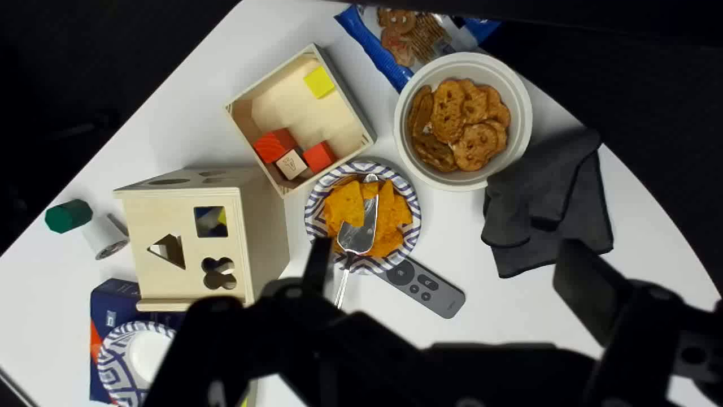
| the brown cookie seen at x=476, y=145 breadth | 4.2 cm |
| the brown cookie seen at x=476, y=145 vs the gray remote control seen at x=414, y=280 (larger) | the gray remote control |
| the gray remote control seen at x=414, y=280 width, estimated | 4.6 cm |
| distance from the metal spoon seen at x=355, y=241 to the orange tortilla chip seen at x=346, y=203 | 5.3 cm |
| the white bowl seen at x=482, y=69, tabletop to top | 5.3 cm |
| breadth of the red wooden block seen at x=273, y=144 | 3.2 cm |
